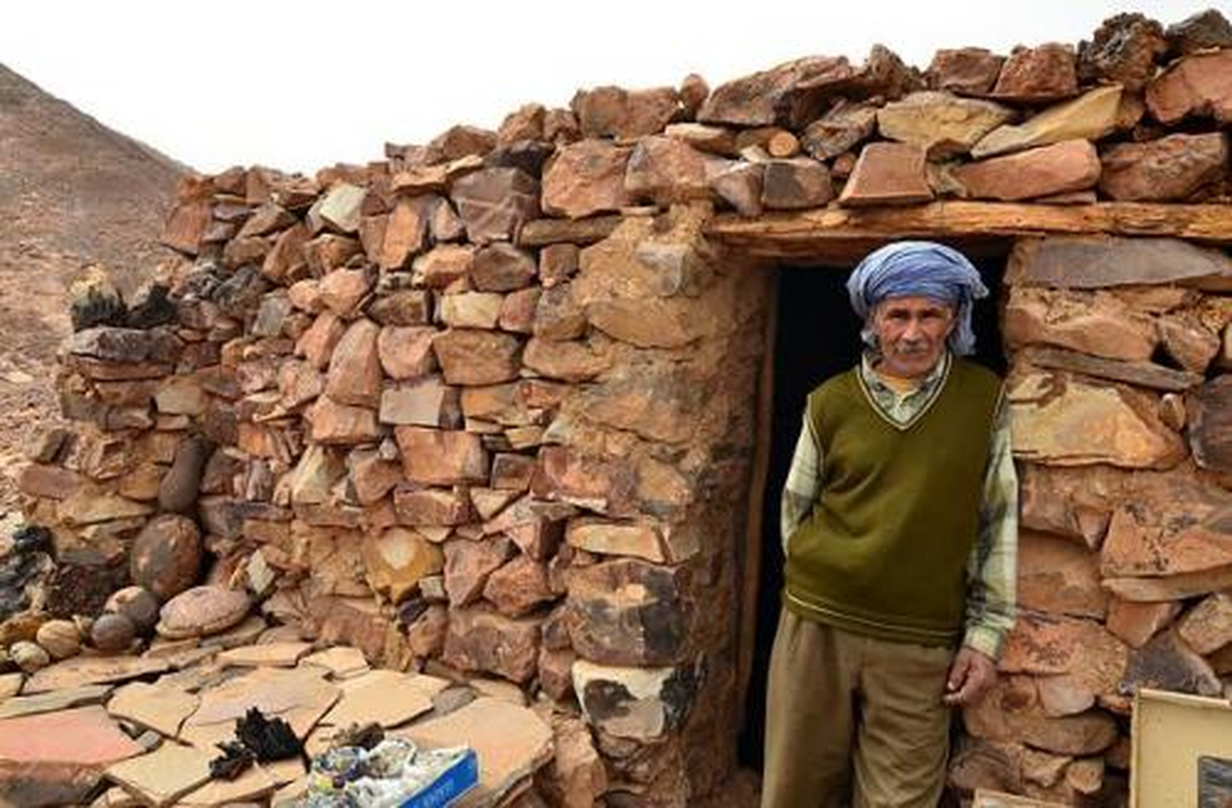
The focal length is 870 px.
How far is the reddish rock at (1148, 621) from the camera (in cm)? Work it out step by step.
Endpoints: (1108, 610), (1179, 613)
Actual span ≈ 18.5 cm
Span in pixels = √((1179 - 1108)² + (613 - 610)²) = 71 px
Distance from the camera = focal length × actual span / span in pixels = 870 × 18.5 / 71 = 226.7 cm
